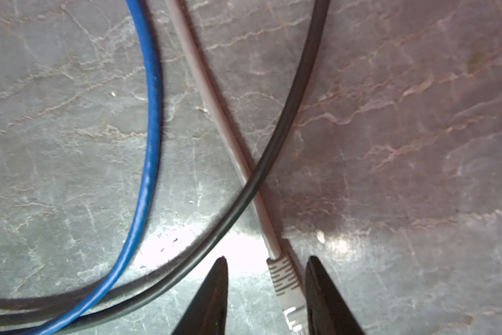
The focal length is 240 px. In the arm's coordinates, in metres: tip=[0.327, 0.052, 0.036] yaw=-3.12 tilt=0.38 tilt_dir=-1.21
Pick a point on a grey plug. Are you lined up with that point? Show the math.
Grey plug: at (286, 287)
Going straight down, the gripper lands at: (267, 239)
Gap right in the image ≈ 0.009 m
Gap up in the image ≈ -0.024 m
Image right, in the arm's axes = (cos(yaw), sin(yaw)) = (cos(-3.12), sin(-3.12)) = (-1.000, -0.022)
Image up, in the arm's axes = (-sin(yaw), cos(yaw)) = (0.022, -1.000)
Move = gap right · image right + gap up · image up = 0.009 · (-1.000, -0.022) + (-0.024) · (0.022, -1.000) = (-0.010, 0.024) m
Target = tip + move = (0.327, 0.052) + (-0.010, 0.024) = (0.317, 0.076) m
Distance to move = √((-0.010)² + 0.024²) = 0.026 m
Lined up (within 0.02 m)? 0.026 ≥ 0.02, so no
